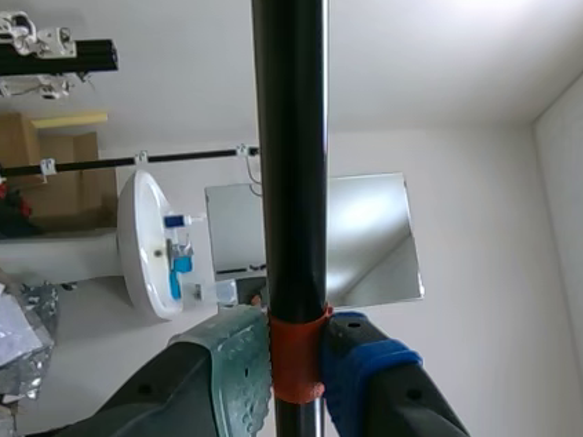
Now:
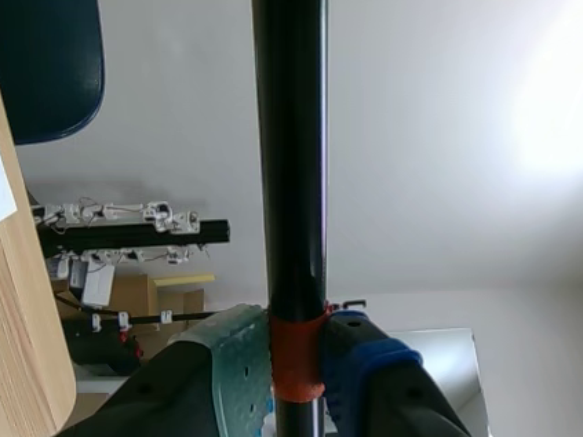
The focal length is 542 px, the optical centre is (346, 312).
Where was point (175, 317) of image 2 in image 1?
[61, 167]
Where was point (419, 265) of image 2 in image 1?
[347, 101]
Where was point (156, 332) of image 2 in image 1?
[45, 186]
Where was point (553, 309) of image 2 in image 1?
[488, 152]
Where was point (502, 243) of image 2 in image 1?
[439, 75]
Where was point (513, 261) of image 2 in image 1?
[450, 97]
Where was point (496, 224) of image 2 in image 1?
[435, 51]
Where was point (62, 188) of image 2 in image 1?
out of view
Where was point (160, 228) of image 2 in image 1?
[22, 49]
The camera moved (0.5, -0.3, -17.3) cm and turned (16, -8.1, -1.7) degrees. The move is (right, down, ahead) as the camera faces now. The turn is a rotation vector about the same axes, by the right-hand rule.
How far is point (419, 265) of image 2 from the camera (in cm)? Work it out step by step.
Same point in image 1: (347, 101)
Lens distortion: small
Corrected for the turn = (347, 101) rotated by (-16, 8.1, 1.7) degrees = (426, 262)
Shift in x = 426 - 419 = 7 px, too small to triangulate
Depth by eye ≈ 252.6 cm
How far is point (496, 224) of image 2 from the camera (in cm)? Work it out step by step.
Same point in image 1: (435, 51)
Lens distortion: small
Corrected for the turn = (435, 51) rotated by (-16, 8.1, 1.7) degrees = (510, 218)
Shift in x = 510 - 496 = 14 px
Pixels from centre = 510 - 346 = 164 px
Depth = (focal length * move right - pixels from centre * move ahead) / shift = (542 * 0.5 - 164 * (-17.3)) / 14 = (271 - (-2837.2)) / 14 = 3108.2 / 14 = 222.0 cm
